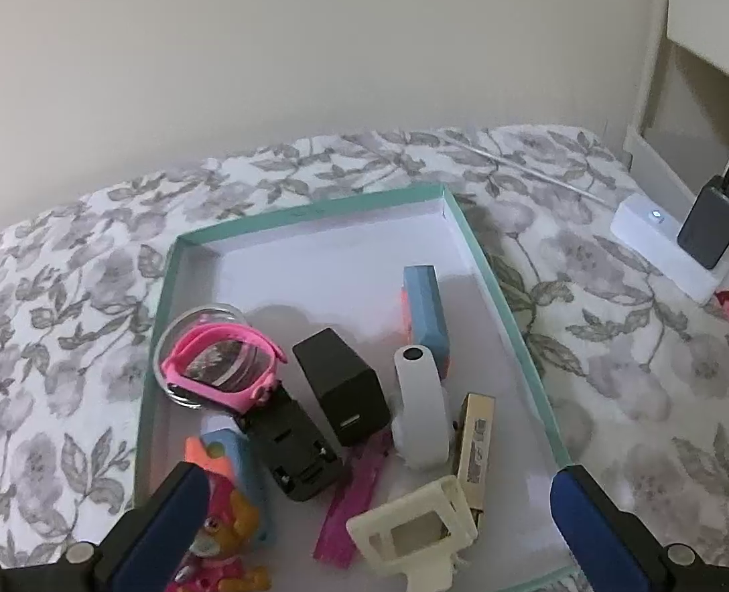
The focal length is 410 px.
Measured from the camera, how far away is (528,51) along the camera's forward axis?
41.2 cm

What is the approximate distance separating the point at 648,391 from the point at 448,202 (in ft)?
0.690

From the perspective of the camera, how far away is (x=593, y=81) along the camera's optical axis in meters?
0.430

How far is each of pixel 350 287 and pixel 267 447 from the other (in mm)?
138

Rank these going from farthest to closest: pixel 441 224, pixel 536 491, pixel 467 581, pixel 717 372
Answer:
pixel 441 224, pixel 717 372, pixel 536 491, pixel 467 581

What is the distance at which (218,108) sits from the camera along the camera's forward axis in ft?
1.489

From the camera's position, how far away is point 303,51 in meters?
0.416

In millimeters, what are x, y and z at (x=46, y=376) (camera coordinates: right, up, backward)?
(-284, -61, -282)

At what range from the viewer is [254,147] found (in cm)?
49.0

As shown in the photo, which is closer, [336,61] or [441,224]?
[441,224]

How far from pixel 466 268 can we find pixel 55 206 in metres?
0.597

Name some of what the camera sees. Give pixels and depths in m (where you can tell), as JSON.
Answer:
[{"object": "pink watch", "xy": [226, 365], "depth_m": 0.229}, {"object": "teal-rimmed tray", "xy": [316, 208], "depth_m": 0.333}, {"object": "dark power bank", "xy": [711, 222], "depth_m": 0.230}, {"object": "white capsule", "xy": [421, 403], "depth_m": 0.183}, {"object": "round tin", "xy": [179, 342]}, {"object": "black charger cube", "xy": [343, 386], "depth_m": 0.190}]

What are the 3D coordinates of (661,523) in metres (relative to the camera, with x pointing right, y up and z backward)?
(0.173, -0.126, -0.165)

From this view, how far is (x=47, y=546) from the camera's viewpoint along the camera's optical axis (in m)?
0.183

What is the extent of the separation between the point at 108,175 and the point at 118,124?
83 mm

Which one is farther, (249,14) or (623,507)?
(249,14)

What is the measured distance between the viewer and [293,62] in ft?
1.393

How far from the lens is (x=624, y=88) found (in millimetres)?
430
